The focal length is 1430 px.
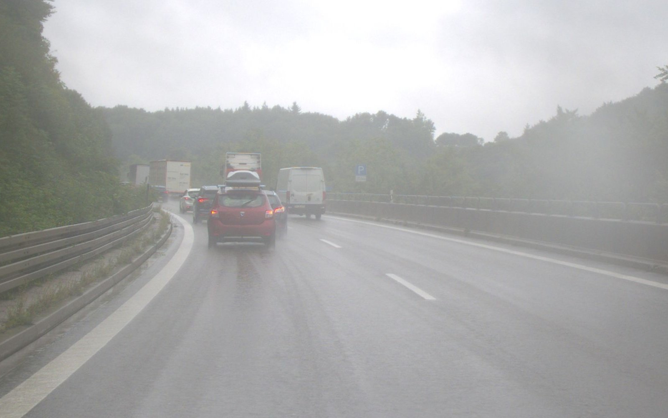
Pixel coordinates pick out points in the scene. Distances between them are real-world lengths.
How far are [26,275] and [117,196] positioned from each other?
46.5 ft

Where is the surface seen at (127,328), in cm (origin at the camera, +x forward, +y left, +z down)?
(1578, 228, 131)

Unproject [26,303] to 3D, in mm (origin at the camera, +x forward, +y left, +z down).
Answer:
(16567, 3559, 1082)

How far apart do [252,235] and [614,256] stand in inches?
364

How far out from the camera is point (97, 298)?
18.7 metres

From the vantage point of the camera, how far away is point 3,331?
13.3 meters

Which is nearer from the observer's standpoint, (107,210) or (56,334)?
(56,334)

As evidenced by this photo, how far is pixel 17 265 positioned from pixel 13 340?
5.57 meters

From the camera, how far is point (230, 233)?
3511 centimetres

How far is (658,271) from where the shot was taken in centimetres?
2650

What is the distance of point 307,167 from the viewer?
69.2 metres

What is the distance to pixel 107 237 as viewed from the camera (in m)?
26.7

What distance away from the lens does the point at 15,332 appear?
14.0 metres

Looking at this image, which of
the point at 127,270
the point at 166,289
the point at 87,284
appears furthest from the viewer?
the point at 127,270

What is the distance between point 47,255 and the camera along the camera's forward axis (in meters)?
19.7

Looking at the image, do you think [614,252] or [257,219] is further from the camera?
[257,219]

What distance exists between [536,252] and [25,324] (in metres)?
21.5

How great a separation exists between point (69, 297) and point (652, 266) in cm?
1351

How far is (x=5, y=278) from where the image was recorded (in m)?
16.3

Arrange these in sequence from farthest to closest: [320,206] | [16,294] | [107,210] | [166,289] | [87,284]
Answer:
[320,206], [107,210], [166,289], [87,284], [16,294]

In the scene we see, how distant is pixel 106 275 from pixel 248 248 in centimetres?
1343

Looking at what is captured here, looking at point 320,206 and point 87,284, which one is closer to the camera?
point 87,284

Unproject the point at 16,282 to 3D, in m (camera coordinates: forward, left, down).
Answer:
(16.29, 3.62, 0.84)
